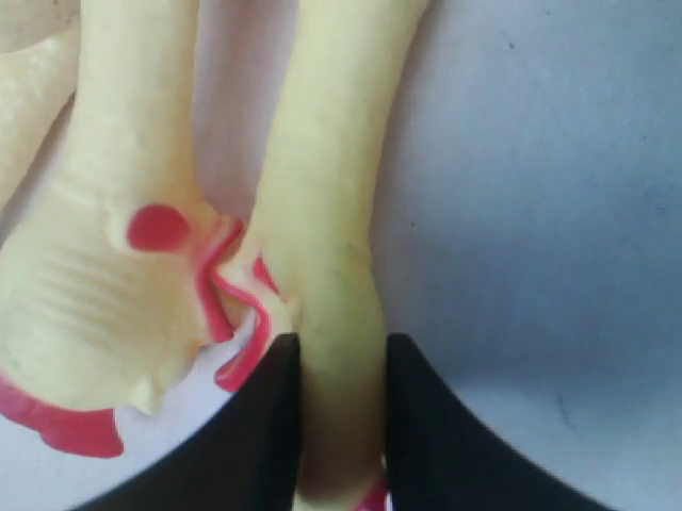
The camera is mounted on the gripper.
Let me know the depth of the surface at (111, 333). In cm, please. 11.7
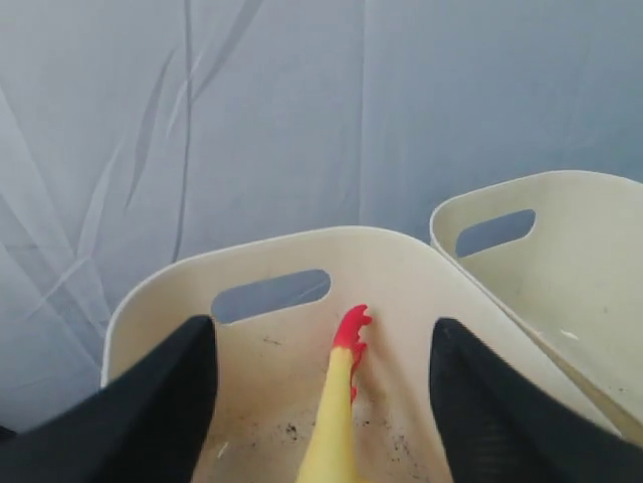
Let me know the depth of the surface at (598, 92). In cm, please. 54.5
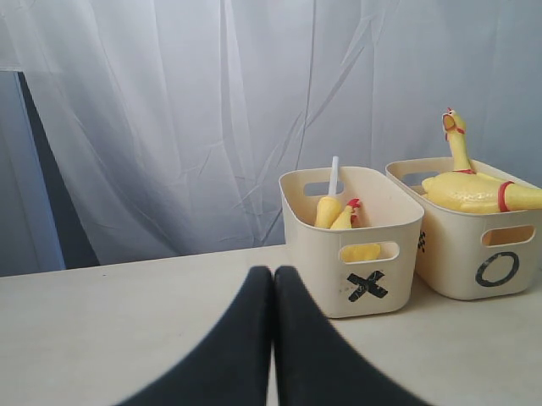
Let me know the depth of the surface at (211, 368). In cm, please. 6.8
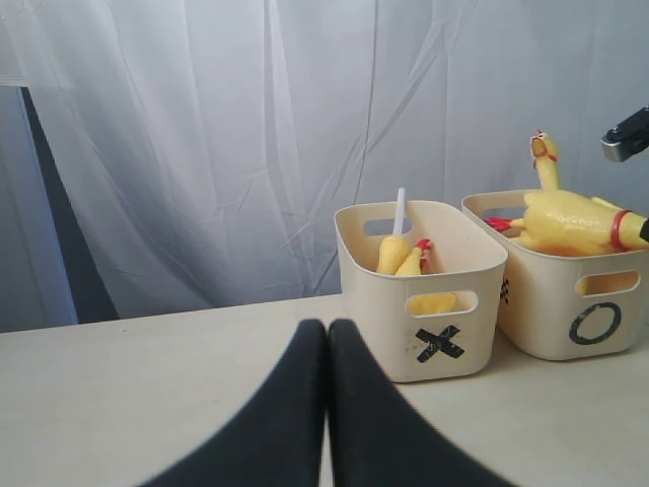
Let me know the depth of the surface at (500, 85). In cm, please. 85.8
